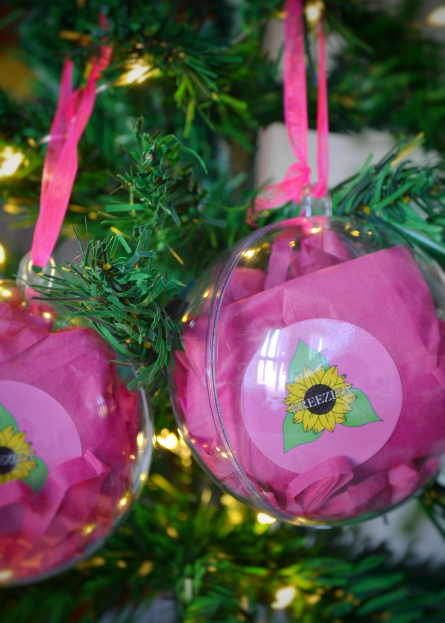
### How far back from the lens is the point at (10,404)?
15.4 centimetres

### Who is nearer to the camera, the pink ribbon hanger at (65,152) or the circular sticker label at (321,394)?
the circular sticker label

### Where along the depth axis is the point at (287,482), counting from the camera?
15.2 centimetres

